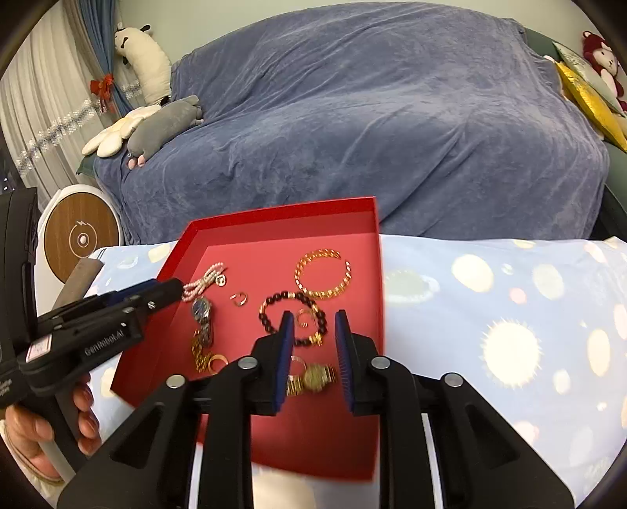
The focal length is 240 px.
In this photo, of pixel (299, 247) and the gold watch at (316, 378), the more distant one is pixel (299, 247).
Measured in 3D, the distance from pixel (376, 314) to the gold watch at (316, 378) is 77 millimeters.
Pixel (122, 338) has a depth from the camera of 97 millimeters.
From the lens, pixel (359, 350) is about 90 millimeters away.
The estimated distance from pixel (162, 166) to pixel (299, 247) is 834 millimeters.
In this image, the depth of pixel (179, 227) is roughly 899 millimeters.
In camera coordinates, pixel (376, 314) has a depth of 203 millimeters.
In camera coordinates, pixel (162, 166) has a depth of 771 millimeters.
